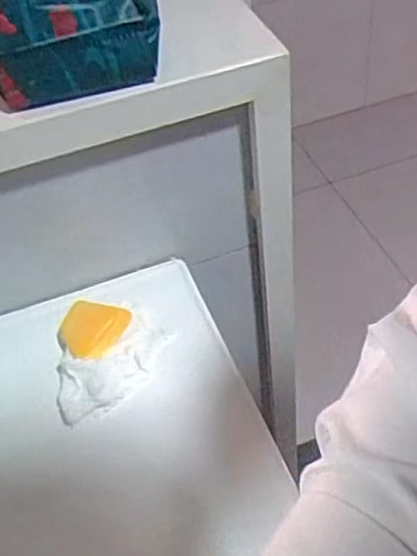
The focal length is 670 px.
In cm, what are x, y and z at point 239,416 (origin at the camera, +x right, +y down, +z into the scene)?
(2.3, 10.4, 49.8)

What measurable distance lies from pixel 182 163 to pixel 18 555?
32.4 cm

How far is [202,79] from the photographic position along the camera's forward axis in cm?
48.6

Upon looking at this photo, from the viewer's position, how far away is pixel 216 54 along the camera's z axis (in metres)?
0.49

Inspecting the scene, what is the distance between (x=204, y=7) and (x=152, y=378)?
289mm

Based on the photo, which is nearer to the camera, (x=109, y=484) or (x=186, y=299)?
(x=109, y=484)

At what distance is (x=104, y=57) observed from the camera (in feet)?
1.50

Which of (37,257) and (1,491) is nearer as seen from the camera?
(1,491)

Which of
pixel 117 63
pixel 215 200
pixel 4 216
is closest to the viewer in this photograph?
pixel 117 63

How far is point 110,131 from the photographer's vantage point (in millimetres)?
487

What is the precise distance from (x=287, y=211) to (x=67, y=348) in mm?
237

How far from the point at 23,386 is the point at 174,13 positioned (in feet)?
1.02

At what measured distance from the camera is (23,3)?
441 mm

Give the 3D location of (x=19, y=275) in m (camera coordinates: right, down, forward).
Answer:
(-0.157, -0.001, 0.572)

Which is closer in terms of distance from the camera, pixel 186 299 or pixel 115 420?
pixel 115 420

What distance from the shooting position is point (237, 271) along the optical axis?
652mm

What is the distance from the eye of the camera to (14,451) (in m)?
0.52

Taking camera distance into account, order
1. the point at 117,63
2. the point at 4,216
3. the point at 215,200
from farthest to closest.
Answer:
1. the point at 215,200
2. the point at 4,216
3. the point at 117,63

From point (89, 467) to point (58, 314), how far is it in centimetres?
14.3

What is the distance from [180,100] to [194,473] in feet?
0.89

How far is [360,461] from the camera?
0.27 meters

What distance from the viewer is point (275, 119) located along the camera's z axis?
536 mm

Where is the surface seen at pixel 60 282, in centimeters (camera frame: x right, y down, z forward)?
(-12.8, 0.5, 59.0)
